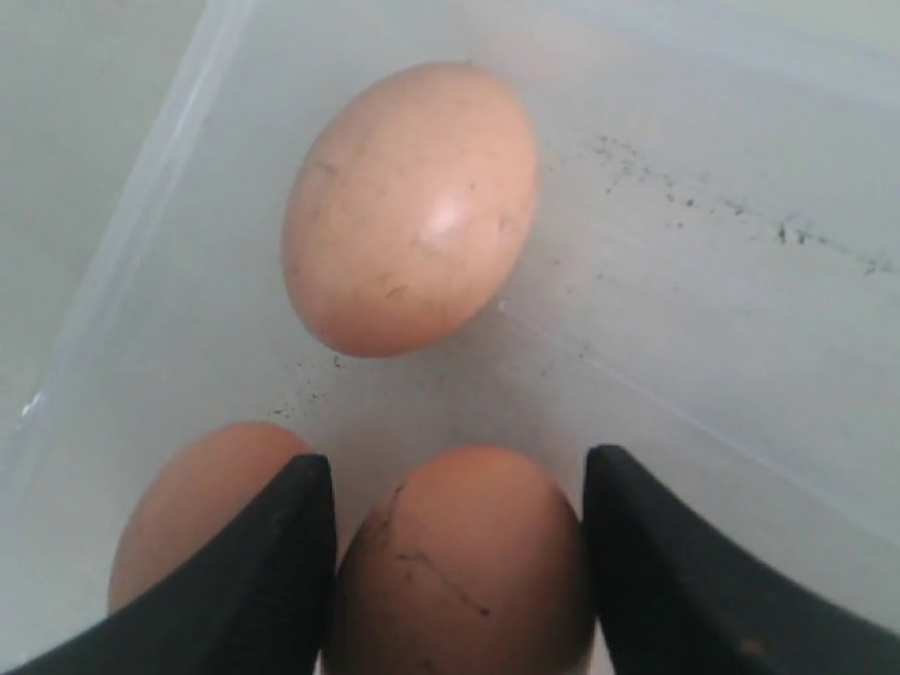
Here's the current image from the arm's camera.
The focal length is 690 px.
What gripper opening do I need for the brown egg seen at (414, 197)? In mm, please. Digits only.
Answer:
42
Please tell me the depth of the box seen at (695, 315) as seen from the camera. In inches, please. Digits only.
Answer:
5.2
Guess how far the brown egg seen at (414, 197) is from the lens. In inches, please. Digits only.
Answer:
4.4
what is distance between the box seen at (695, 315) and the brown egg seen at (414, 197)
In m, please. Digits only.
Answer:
0.059
